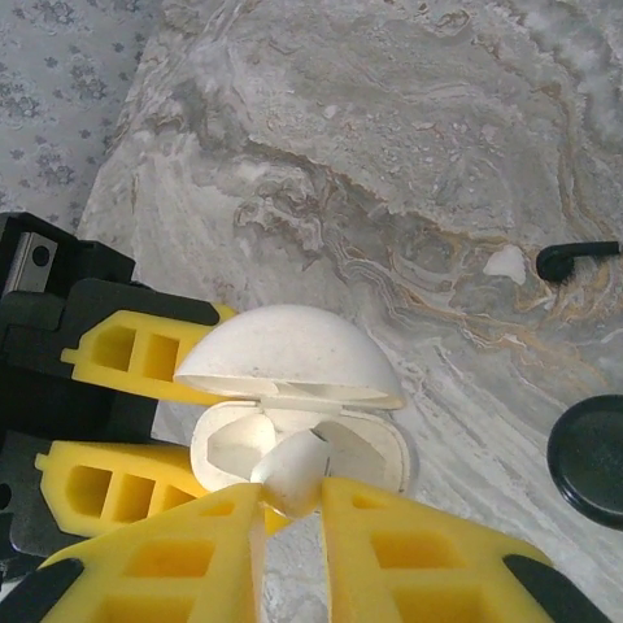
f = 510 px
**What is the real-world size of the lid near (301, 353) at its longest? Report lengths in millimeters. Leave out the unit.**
38

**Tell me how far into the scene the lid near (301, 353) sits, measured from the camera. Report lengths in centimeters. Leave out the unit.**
9.4

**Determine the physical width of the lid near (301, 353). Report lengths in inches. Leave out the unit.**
0.7

